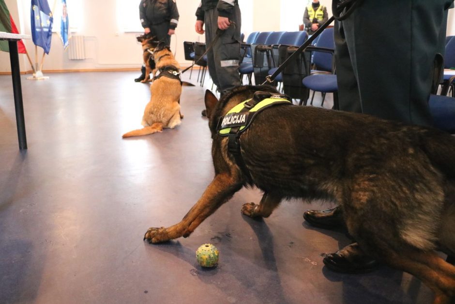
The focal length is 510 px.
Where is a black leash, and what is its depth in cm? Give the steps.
Location: (208, 47)
Opposite edges: (182, 73), (232, 21)
Size in the image = √((232 - 182)² + (73 - 21)²) = 72 px
True size ≈ 49.7 cm
Distance = focal length · true size / size in the image = 510 · 49.7 / 72 = 352.0 cm
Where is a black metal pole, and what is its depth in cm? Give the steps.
Location: (17, 93)
Opposite edges: (12, 40), (23, 149)
Size in the image = √((23 - 12)² + (149 - 40)²) = 110 px
True size ≈ 63.7 cm
Distance = focal length · true size / size in the image = 510 · 63.7 / 110 = 295.3 cm
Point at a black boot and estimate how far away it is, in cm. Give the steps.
Location: (350, 261)
Opposite edges: (323, 259), (378, 263)
Size in the image = √((378 - 323)² + (263 - 259)²) = 55 px
True size ≈ 20.5 cm
Distance = focal length · true size / size in the image = 510 · 20.5 / 55 = 190.1 cm
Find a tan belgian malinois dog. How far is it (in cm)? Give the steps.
Location: (162, 94)
Opposite edges: (155, 132), (168, 47)
Size in the image = √((168 - 155)² + (132 - 47)²) = 86 px
True size ≈ 63.3 cm
Distance = focal length · true size / size in the image = 510 · 63.3 / 86 = 375.4 cm
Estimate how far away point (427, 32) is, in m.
1.753
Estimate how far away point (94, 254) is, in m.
1.924
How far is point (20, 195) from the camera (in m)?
2.357
